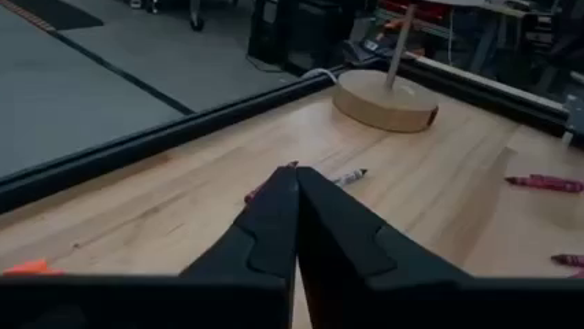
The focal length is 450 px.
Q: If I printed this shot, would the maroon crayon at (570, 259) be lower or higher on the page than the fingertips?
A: lower
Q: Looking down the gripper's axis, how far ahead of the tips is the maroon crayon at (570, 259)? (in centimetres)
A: 22.1
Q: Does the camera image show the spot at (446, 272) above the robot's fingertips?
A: no
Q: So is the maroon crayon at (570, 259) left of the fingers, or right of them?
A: right
